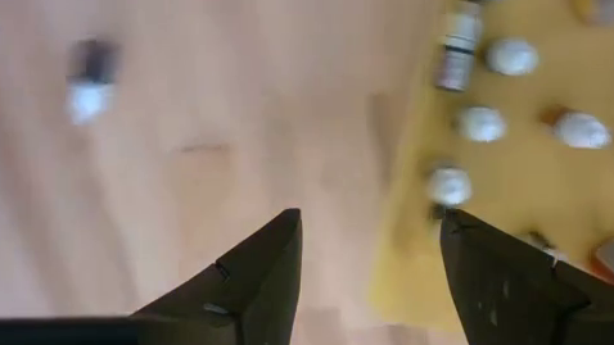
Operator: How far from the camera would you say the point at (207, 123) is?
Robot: approx. 262 mm
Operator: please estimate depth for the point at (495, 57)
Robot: approx. 204 mm
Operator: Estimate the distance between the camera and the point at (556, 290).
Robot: approx. 64 mm
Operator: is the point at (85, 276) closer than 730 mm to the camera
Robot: yes
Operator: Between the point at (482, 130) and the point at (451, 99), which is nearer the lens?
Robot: the point at (482, 130)
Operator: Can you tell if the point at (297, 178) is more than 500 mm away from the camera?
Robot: no
